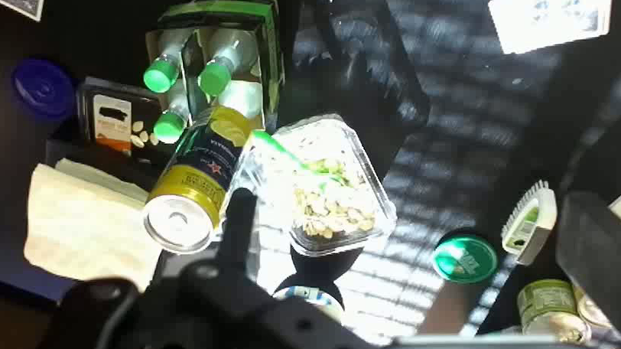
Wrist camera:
**is the green lid at (466, 259) over 10 centimetres wide**
no

**Depth reading at the green lid at (466, 259) in cm? No need to be exact. Say it as you would aloud.**
seventy-eight centimetres

